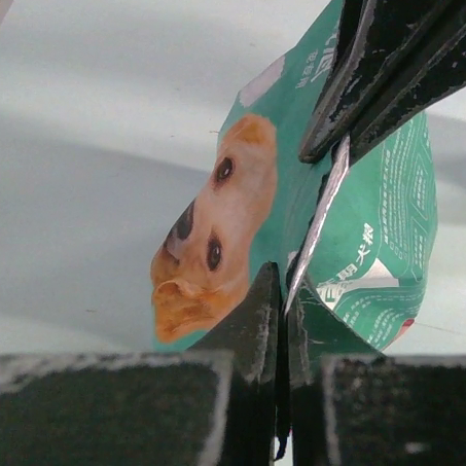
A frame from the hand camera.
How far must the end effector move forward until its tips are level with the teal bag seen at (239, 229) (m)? 0.032 metres
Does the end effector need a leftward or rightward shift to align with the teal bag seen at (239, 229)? left
